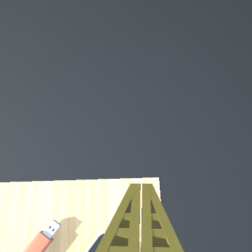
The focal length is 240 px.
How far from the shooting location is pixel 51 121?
0.797ft

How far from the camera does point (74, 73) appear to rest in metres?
0.264

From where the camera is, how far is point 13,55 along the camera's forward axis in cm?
26.5

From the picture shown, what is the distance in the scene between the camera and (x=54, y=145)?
0.770 feet

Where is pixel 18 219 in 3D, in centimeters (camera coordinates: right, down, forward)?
(-9.0, 7.9, 21.0)

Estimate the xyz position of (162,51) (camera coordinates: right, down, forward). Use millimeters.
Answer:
(43, -88, 285)

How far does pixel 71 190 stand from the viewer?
0.725 feet

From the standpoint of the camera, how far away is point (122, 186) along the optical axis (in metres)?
0.226

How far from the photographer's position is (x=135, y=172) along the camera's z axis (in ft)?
0.762

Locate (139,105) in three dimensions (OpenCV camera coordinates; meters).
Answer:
(0.014, -0.021, 0.257)

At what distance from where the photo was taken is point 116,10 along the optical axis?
301 millimetres

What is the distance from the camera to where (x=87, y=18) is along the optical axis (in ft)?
0.959
